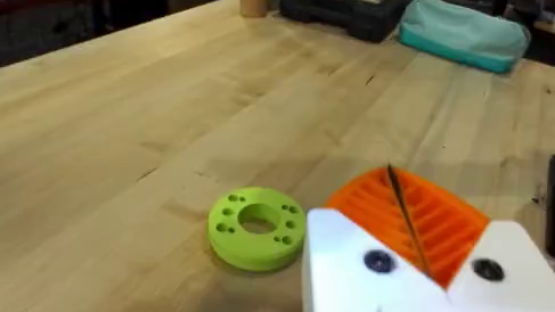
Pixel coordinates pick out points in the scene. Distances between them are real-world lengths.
Question: Please estimate how far the point at [187, 128] lies from the point at [284, 67]. Write numbers in words.
Answer: two hundred thirty-seven millimetres

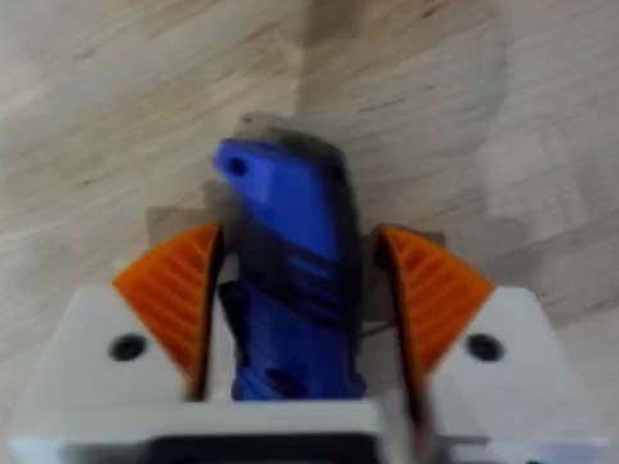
Question: Please estimate how far the point at [38, 93] lies from the point at [467, 181]. Write numbers in words.
Answer: one hundred seventy millimetres

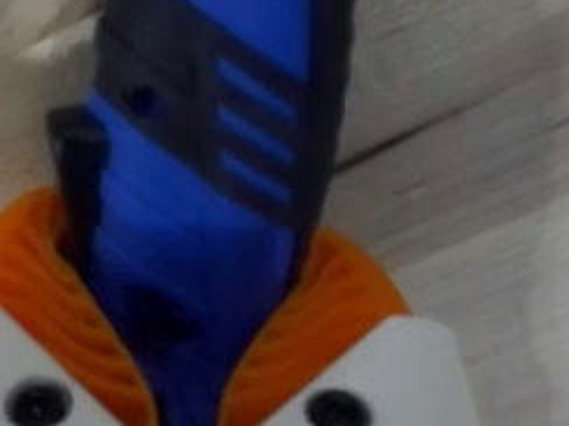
Question: Please estimate how far the point at [241, 157] lies from the point at [448, 289]. Write numbers in words.
Answer: ninety millimetres

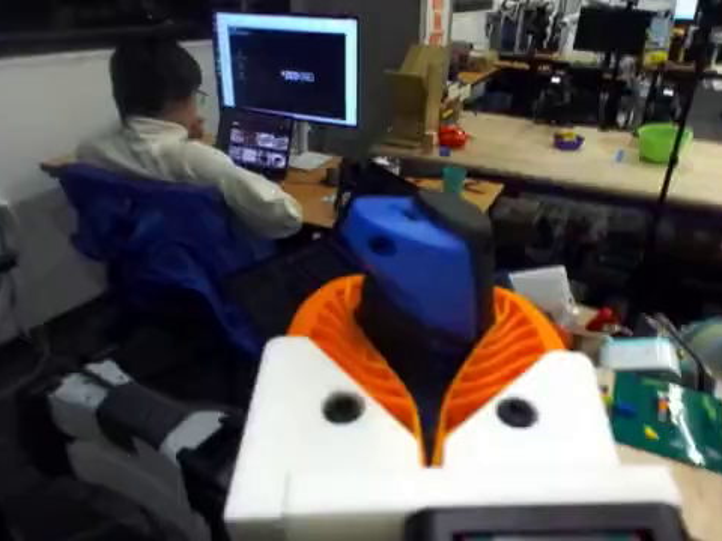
Question: Please estimate how far the point at [15, 292] lies from the point at [121, 187]. Write numbers in words.
Answer: one thousand one hundred forty-two millimetres

